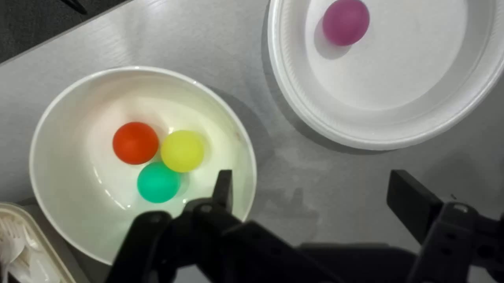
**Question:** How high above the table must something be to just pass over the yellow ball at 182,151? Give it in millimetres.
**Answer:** 43 mm

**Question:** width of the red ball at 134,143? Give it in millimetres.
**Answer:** 38 mm

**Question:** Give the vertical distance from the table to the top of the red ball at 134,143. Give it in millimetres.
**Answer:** 44 mm

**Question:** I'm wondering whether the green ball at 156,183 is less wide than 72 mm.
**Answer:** yes

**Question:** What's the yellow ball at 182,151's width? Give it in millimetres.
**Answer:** 39 mm

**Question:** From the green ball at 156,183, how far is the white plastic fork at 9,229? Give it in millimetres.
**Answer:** 186 mm

